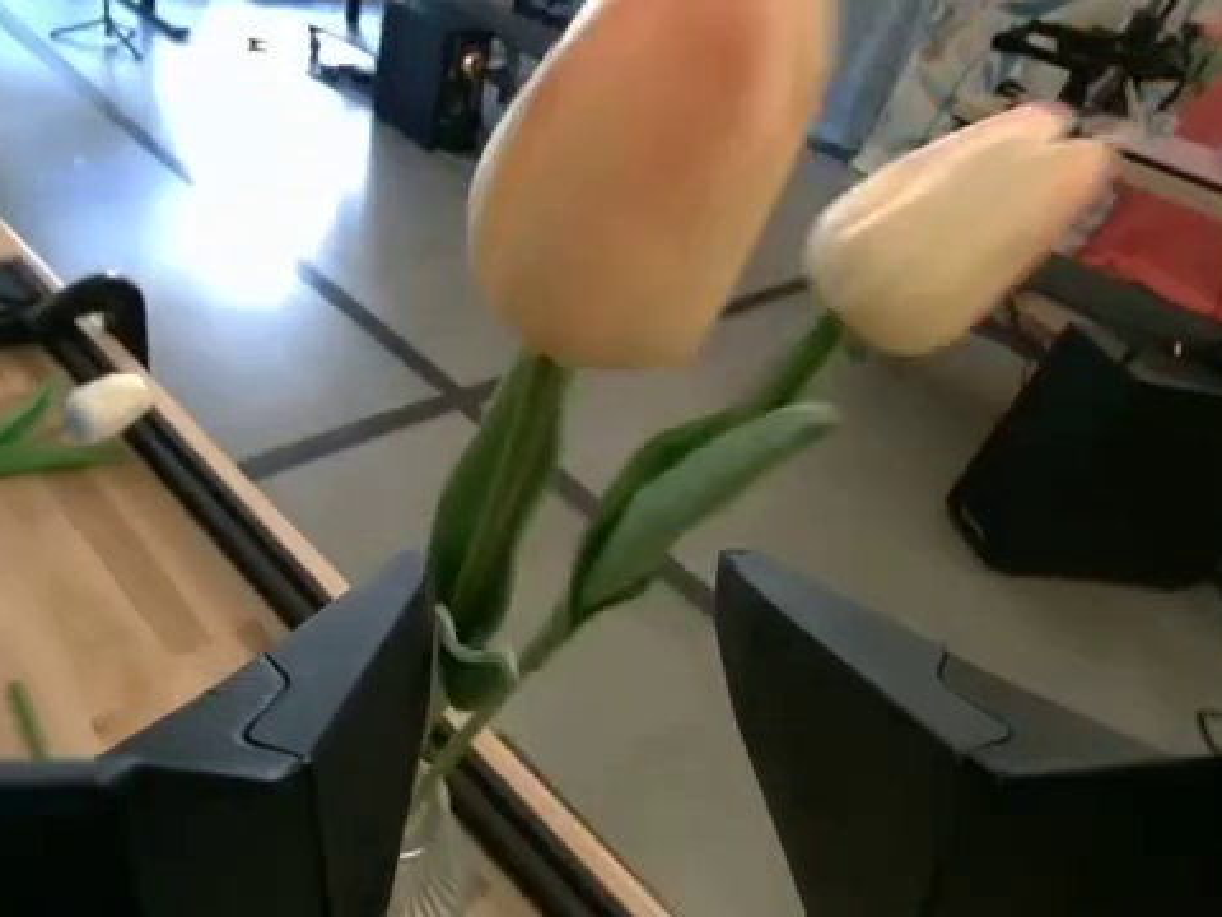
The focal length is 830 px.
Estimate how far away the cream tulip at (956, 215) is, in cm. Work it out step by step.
Actual span ≈ 2.9 cm
Endpoints: (899, 158), (1019, 279)
Span in the image = √((1019 − 899)² + (279 − 158)²) = 170 px
Depth = focal length × actual span / span in the image = 830 × 2.9 / 170 = 14.2 cm
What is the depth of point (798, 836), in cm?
8.4
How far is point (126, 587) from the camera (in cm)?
41.3
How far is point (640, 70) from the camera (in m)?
0.087
